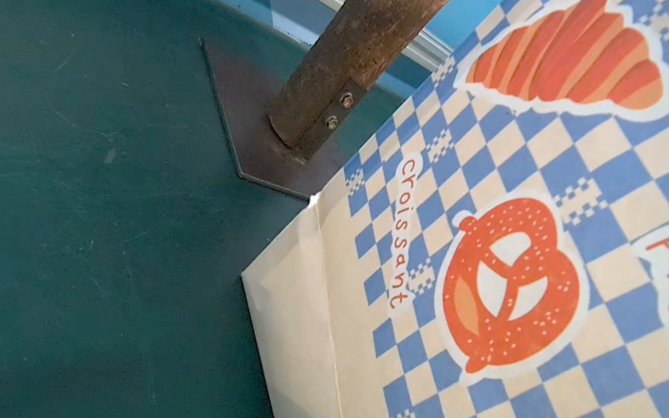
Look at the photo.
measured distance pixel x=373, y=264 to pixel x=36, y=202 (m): 0.160
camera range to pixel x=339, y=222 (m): 0.227
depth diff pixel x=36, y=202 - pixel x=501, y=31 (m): 0.039
